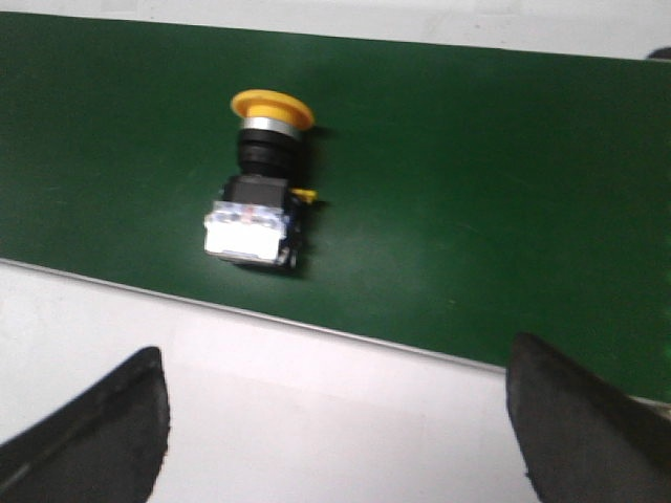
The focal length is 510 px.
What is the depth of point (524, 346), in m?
0.107
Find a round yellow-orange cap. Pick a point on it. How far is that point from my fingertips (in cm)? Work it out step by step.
Where the fingertips would meet: at (342, 380), depth ~ 11.7 cm
Round yellow-orange cap: at (255, 102), depth ~ 22.4 cm
Ahead = object depth - fingertip depth = 22.4 - 11.7 = 10.7 cm
Right of the fingertips ~ -3.7 cm
Down from the fingertips ~ -9.2 cm
Total distance = sqrt(ahead**2 + right**2 + down**2) = sqrt(10.7**2 + (-3.7)**2 + (-9.2)**2) = 14.6 cm
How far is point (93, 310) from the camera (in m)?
0.316
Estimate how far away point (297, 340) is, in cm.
29.1
